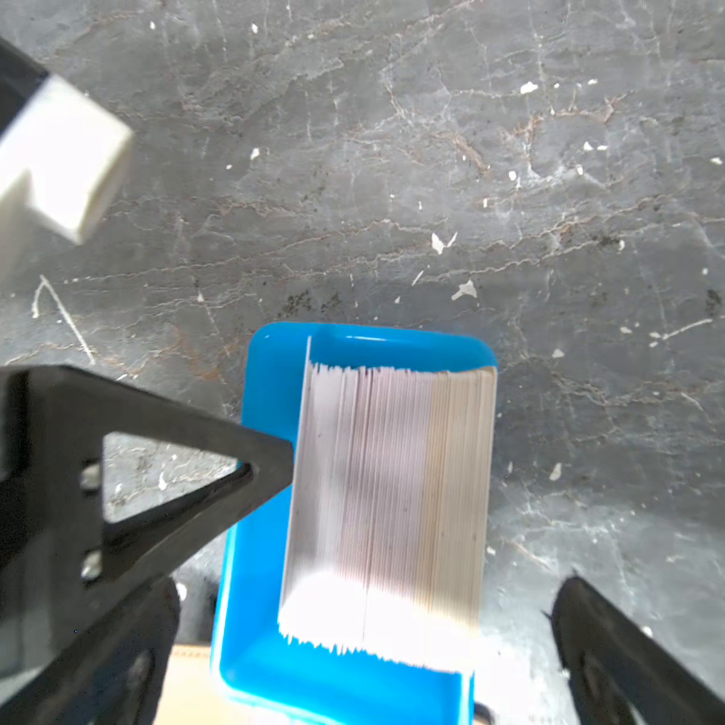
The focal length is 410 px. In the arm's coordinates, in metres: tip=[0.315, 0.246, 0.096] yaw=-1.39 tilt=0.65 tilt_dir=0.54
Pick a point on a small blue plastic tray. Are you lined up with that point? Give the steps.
Small blue plastic tray: pixel (354, 688)
Going straight down, the gripper lands at: (402, 551)
Offset right in the image ≈ -0.023 m
Offset up in the image ≈ -0.053 m
Image right, in the arm's axes = (cos(yaw), sin(yaw)) = (cos(-1.39), sin(-1.39)) = (0.180, -0.984)
Image up, in the arm's axes = (-sin(yaw), cos(yaw)) = (0.984, 0.180)
Move = offset right × image right + offset up × image up = -0.023 × (0.180, -0.984) + (-0.053) × (0.984, 0.180) = (-0.056, 0.013) m
New position = tip + move = (0.315, 0.246) + (-0.056, 0.013) = (0.259, 0.259) m
Distance to move = √((-0.056)² + 0.013²) = 0.057 m
Lined up (within 0.02 m)? 0.057 ≥ 0.02, so no
